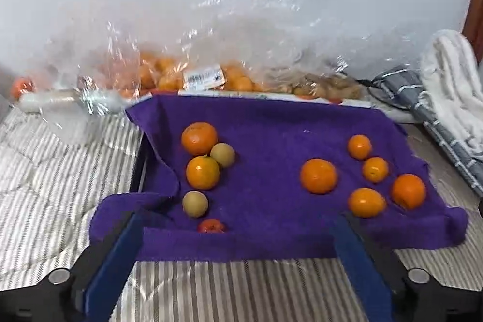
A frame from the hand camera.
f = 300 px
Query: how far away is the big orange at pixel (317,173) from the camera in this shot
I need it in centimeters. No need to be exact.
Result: 30cm from the camera.
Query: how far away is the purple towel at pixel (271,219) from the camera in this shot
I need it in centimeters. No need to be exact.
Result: 28cm from the camera.
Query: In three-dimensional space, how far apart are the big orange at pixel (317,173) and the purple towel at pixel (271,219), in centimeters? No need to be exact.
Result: Just about 7cm.
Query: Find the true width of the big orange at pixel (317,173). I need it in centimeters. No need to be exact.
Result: Something like 4cm.
